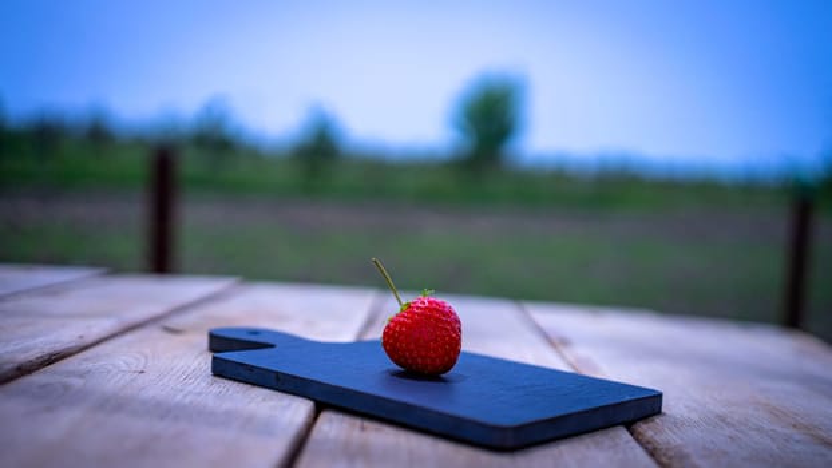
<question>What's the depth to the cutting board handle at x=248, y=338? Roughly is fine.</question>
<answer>55 centimetres</answer>
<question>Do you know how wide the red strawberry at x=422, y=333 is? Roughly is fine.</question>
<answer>4 centimetres</answer>
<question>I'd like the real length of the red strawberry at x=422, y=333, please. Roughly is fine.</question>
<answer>6 centimetres</answer>
